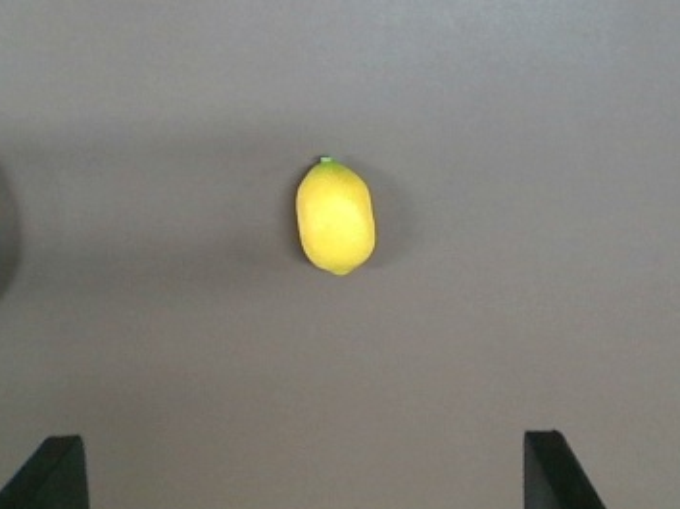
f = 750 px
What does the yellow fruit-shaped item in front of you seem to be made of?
Possibly plastic or foam, like imitation fruit
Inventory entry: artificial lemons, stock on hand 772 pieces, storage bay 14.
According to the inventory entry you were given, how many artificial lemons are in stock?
The entry lists 772 pieces in stock.
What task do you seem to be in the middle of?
I seem to be positioned above a lemon, perhaps getting ready to pick it up.
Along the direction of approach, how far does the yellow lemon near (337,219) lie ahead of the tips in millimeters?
About 389 millimeters.
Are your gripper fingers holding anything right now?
No, nothing is held between the gripper fingers.
